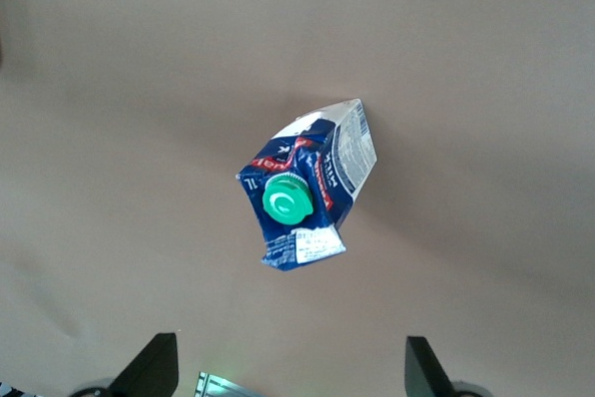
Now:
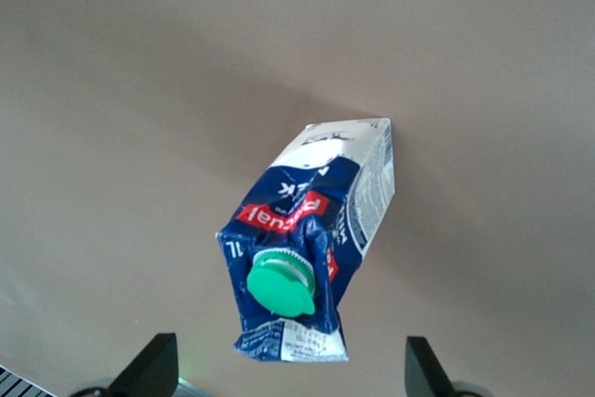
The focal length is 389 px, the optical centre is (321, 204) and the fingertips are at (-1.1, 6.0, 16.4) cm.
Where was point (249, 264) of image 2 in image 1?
[263, 191]
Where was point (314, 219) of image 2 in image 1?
[302, 149]
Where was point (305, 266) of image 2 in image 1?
[302, 182]
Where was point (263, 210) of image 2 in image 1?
[268, 159]
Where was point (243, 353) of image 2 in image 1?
[269, 262]
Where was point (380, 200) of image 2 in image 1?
[362, 161]
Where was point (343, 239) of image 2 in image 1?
[333, 183]
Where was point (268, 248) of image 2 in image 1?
[274, 175]
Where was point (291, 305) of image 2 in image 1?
[296, 212]
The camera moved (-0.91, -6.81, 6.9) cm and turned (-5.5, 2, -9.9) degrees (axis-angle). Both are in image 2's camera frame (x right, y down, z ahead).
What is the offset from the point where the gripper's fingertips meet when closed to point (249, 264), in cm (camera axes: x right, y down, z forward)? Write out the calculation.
In image 1: (263, 191)
Lens distortion: small
Corrected for the turn = (263, 191) rotated by (5.5, -2, 9.9) degrees = (255, 142)
Disparity in y = 142 - 264 = -122 px
Pixels from centre = 142 - 204 = -62 px
Depth = (focal length * move down - pixels from centre * move ahead) / disparity = (389 * (-6.81) - (-62) * 6.9) / (-122) = (-2649.09 - (-427.8)) / (-122) = -2221.29 / (-122) = 18.2 cm
Right of the camera = (x - centre x) * depth / focal length = (249 - 321) * 18.2 / 389 = -3.4 cm
Down from the camera = (y - centre y) * depth / focal length = (264 - 204) * 18.2 / 389 = 2.8 cm
Offset = (right, down, depth) - fingertips = (-3.4, 2.8, 18.2) - (-1.1, 6.0, 16.4) = (-2.3, -3.2, 1.8) cm
If I closed now, would that point be between the fingertips? no
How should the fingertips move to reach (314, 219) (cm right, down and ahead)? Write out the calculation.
In image 1: (302, 149)
Lens distortion: small
Corrected for the turn = (302, 149) rotated by (5.5, -2, 9.9) degrees = (301, 107)
Disparity in y = 107 - 219 = -112 px
Pixels from centre = 107 - 204 = -97 px
Depth = (focal length * move down - pixels from centre * move ahead) / disparity = (389 * (-6.81) - (-97) * 6.9) / (-112) = (-2649.09 - (-669.3)) / (-112) = -1979.79 / (-112) = 17.7 cm
Right of the camera = (x - centre x) * depth / focal length = (314 - 321) * 17.7 / 389 = -0.3 cm
Down from the camera = (y - centre y) * depth / focal length = (219 - 204) * 17.7 / 389 = 0.7 cm
Offset = (right, down, depth) - fingertips = (-0.3, 0.7, 17.7) - (-1.1, 6.0, 16.4) = (0.8, -5.3, 1.3) cm
If I closed now, would that point be between the fingertips? no
